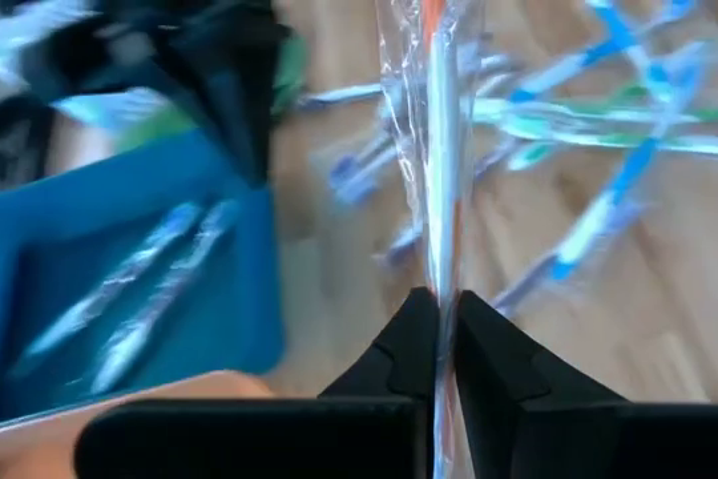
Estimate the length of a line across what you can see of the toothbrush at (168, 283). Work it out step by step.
True size ≈ 17.7 cm
Edge pixels: (91, 393), (227, 201)
Size in the image = sqrt((227 - 91)^2 + (393 - 201)^2) = 235 px
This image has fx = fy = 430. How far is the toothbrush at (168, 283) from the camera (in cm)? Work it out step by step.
Distance = focal length * true size / size in the image = 430 * 17.7 / 235 = 32.4 cm
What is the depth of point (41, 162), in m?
0.431
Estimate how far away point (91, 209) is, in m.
0.376
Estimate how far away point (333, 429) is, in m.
0.034
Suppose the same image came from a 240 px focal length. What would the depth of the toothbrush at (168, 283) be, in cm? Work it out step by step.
Distance = focal length * true size / size in the image = 240 * 17.7 / 235 = 18.1 cm
